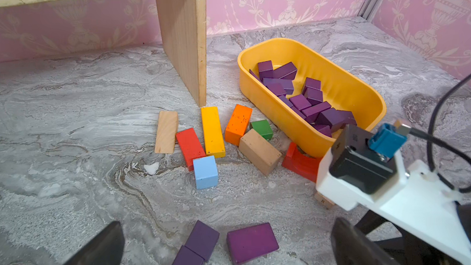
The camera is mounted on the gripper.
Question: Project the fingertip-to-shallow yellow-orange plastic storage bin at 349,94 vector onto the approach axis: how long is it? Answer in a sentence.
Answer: Only counting the approach direction, the shallow yellow-orange plastic storage bin is forward of the fingertip plane by 304 mm.

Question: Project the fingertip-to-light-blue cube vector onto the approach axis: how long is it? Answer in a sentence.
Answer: Only counting the approach direction, the light-blue cube is forward of the fingertip plane by 162 mm.

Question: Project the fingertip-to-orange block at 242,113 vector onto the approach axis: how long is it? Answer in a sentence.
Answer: Only counting the approach direction, the orange block at 242,113 is forward of the fingertip plane by 252 mm.

